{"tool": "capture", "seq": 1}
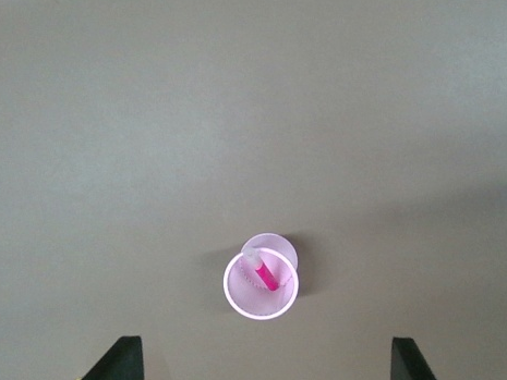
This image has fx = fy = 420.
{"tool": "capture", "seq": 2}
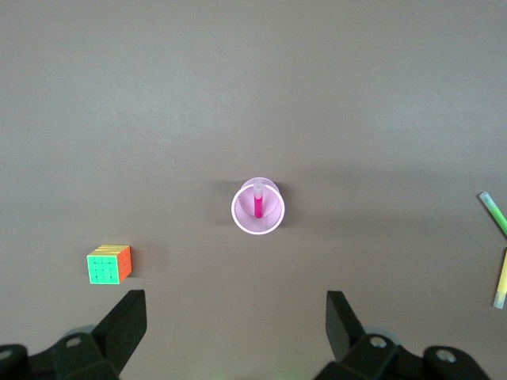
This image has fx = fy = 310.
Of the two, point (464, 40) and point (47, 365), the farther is point (464, 40).
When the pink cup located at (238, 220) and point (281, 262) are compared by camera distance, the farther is point (281, 262).
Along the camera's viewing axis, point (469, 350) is 66.7 cm out.
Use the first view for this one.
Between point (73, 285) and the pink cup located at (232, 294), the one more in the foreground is the pink cup located at (232, 294).
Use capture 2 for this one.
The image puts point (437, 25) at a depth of 54.8 cm.
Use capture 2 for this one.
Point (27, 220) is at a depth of 64.4 cm.
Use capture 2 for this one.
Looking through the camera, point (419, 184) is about 60.3 cm away.
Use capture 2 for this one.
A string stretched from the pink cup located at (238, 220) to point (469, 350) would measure 59.4 cm.
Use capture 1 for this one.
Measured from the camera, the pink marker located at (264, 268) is 52.8 cm away.
